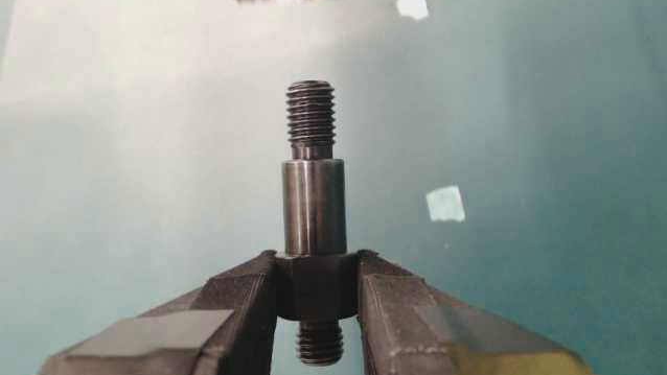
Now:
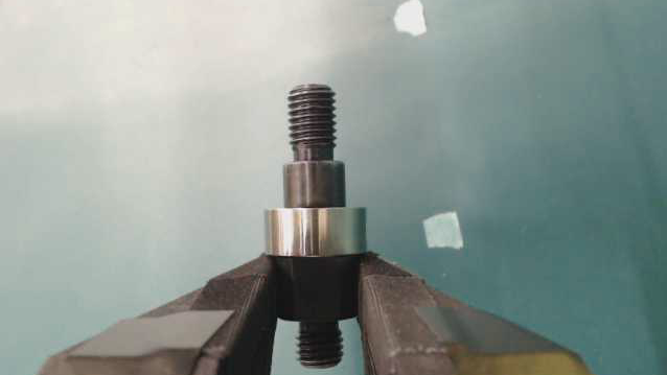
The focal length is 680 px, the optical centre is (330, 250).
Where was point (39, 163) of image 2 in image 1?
[52, 146]
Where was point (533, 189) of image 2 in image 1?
[533, 165]
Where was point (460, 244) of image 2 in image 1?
[462, 217]
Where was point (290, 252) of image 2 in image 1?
moved
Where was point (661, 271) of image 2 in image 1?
[657, 241]
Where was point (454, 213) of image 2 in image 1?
[456, 188]
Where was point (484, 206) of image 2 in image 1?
[485, 182]
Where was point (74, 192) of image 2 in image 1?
[86, 174]
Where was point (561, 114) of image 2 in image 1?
[560, 92]
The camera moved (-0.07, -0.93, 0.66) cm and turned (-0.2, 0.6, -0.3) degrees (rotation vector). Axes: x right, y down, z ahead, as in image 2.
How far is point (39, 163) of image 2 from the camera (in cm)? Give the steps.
Match in image 1: (52, 146)
Lens distortion: small
With the camera's turn undone = (52, 146) rotated by (0.2, -0.6, 0.3) degrees = (44, 142)
Shift in y = 142 - 163 = -21 px
Pixels from centre = 142 - 250 = -108 px
Depth = (focal length * move down - pixels from centre * move ahead) / shift = (680 * (-0.93) - (-108) * 0.66) / (-21) = (-632.4 - (-71.28)) / (-21) = -561.12 / (-21) = 26.7 cm
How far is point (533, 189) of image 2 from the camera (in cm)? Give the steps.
Match in image 1: (533, 165)
Lens distortion: small
With the camera's turn undone = (533, 165) rotated by (0.2, -0.6, 0.3) degrees = (526, 164)
Shift in y = 164 - 189 = -25 px
Pixels from centre = 164 - 250 = -86 px
Depth = (focal length * move down - pixels from centre * move ahead) / shift = (680 * (-0.93) - (-86) * 0.66) / (-25) = (-632.4 - (-56.76)) / (-25) = -575.64 / (-25) = 23.0 cm
